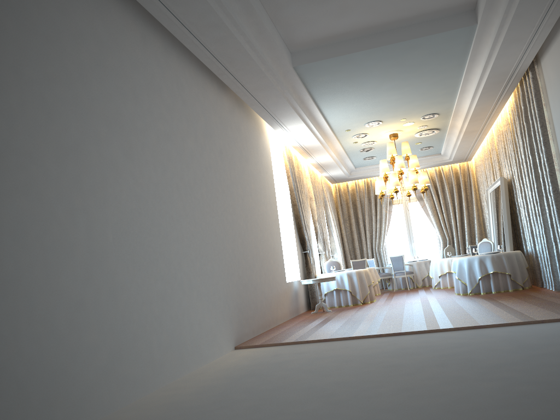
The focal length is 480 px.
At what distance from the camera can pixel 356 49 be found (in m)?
7.80

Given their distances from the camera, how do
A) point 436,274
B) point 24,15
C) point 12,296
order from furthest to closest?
point 436,274, point 24,15, point 12,296

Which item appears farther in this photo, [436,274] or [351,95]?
[436,274]

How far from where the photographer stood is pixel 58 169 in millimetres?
3951

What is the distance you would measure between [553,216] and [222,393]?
725 cm

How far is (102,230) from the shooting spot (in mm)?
4395

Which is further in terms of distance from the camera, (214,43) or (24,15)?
(214,43)

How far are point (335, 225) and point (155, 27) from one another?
448 inches

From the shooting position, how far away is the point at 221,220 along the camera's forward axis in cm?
729

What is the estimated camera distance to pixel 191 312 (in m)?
5.85

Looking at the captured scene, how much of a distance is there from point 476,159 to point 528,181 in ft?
21.8

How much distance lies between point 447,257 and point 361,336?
9.77 meters

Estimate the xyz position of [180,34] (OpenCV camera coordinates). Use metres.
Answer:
(-1.25, -2.20, 6.07)

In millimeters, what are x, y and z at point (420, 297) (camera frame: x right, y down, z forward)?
(3411, 2113, 11748)

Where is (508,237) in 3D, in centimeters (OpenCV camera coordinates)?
(541, 65, 1149)

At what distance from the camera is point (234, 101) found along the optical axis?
28.8 feet

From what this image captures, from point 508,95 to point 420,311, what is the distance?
16.5 ft

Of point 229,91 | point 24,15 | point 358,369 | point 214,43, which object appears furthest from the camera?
point 229,91

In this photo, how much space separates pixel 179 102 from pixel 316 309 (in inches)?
245

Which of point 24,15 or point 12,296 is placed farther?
point 24,15

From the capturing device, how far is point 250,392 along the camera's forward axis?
427 cm

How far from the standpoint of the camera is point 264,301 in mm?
8741

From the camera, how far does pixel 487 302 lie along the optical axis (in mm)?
8830
